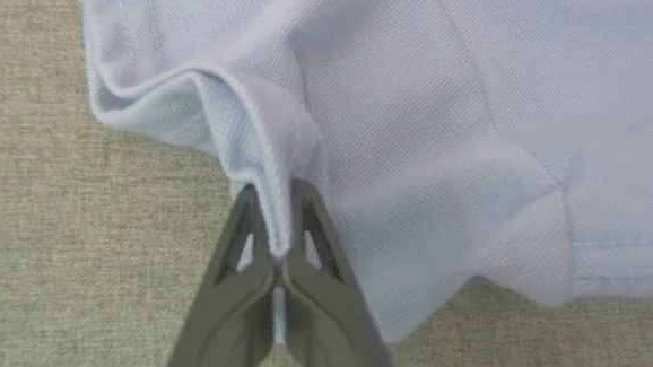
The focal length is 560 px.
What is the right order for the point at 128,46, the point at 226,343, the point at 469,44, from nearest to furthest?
1. the point at 226,343
2. the point at 128,46
3. the point at 469,44

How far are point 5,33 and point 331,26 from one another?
0.088 metres

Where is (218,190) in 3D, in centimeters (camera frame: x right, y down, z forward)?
(-2.8, 0.2, 14.3)

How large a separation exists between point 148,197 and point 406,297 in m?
0.068

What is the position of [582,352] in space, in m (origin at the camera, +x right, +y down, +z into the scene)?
(0.068, 0.045, 0.157)

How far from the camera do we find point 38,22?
14.4 centimetres

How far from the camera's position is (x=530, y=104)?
0.160 m

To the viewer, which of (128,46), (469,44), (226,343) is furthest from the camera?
(469,44)

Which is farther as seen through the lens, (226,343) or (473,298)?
(473,298)

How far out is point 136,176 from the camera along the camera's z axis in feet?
0.461

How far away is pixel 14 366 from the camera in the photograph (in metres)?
0.130

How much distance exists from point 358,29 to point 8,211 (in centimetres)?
10.1

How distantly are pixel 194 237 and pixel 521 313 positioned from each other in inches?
3.45

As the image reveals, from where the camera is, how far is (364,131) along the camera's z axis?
14.2 cm

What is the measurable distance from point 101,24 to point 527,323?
13.5 cm

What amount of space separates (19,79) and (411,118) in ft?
0.341

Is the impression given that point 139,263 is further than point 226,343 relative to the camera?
Yes

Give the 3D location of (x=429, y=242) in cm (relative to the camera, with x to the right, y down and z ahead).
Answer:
(2.4, 1.4, 13.7)

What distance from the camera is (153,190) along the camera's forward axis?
14.1 centimetres

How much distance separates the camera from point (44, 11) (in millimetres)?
144

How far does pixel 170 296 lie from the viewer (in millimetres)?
138

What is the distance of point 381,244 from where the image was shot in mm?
134

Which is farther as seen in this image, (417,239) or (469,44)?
(469,44)
